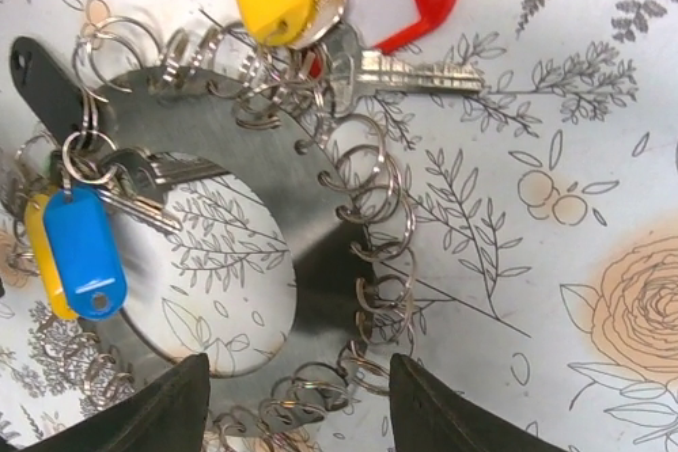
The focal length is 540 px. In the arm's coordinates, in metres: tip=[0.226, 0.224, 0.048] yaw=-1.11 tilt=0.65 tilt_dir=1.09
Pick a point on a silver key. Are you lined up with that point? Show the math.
Silver key: pixel (360, 73)
Going straight down, the gripper lands at: (340, 321)
Error right in the image ≈ 0.004 m
Error up in the image ≈ 0.076 m
Image right, in the arm's axes = (cos(yaw), sin(yaw)) = (cos(-1.11), sin(-1.11)) = (0.445, -0.896)
Image up, in the arm's axes = (-sin(yaw), cos(yaw)) = (0.896, 0.445)
Move = error right * image right + error up * image up = 0.004 * (0.445, -0.896) + 0.076 * (0.896, 0.445) = (0.070, 0.030) m
Target = tip + move = (0.226, 0.224) + (0.070, 0.030) = (0.296, 0.254) m
Length of the move = sqrt(0.070^2 + 0.030^2) = 0.076 m
Lined up (within 0.02 m)? 0.076 >= 0.02, so no
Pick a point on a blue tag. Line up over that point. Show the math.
Blue tag: pixel (76, 223)
Going straight down, the gripper lands at: (340, 321)
Error right in the image ≈ -0.094 m
Error up in the image ≈ 0.028 m
Image right, in the arm's axes = (cos(yaw), sin(yaw)) = (cos(-1.11), sin(-1.11)) = (0.445, -0.896)
Image up, in the arm's axes = (-sin(yaw), cos(yaw)) = (0.896, 0.445)
Move = error right * image right + error up * image up = -0.094 * (0.445, -0.896) + 0.028 * (0.896, 0.445) = (-0.017, 0.097) m
Target = tip + move = (0.226, 0.224) + (-0.017, 0.097) = (0.209, 0.321) m
Length of the move = sqrt((-0.017)^2 + 0.097^2) = 0.098 m
Lined up already (within 0.02 m)? 0.098 >= 0.02, so no
